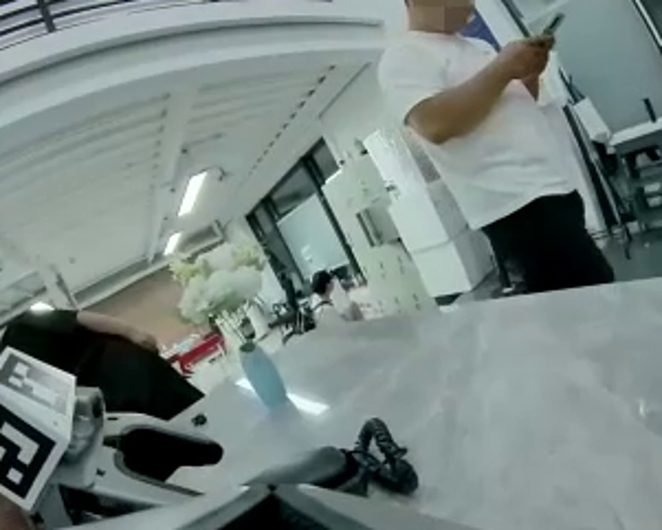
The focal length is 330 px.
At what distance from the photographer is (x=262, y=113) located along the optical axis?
10.142ft

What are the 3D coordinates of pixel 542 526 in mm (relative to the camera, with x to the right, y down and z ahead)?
(137, 152, 153)

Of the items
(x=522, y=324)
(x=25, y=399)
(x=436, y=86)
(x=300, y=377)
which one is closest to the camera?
(x=25, y=399)

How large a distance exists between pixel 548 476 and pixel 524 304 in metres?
0.325

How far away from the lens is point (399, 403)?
0.374 m

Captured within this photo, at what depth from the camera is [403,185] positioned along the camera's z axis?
273.0cm

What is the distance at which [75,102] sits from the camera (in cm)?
140.6

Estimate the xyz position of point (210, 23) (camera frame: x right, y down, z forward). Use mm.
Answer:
(-695, -1542, 1807)

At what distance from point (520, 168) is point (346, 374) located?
2.074ft

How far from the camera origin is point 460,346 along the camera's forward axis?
44.4 centimetres

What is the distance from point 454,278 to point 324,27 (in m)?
2.220

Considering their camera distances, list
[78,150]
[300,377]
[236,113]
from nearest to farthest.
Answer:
1. [300,377]
2. [78,150]
3. [236,113]

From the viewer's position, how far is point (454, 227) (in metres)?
2.621

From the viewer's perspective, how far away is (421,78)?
29.36 inches

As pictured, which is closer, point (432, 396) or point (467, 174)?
point (432, 396)

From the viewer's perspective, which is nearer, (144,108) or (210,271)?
(210,271)

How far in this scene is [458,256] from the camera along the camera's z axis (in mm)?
2602

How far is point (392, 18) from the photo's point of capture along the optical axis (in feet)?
8.594

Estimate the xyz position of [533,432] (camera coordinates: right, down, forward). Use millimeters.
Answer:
(170, 130, 236)

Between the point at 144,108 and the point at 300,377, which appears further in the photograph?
the point at 144,108

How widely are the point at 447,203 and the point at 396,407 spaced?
98.28 inches

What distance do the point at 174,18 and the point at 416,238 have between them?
7.574 feet

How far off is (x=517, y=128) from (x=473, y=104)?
0.459 feet
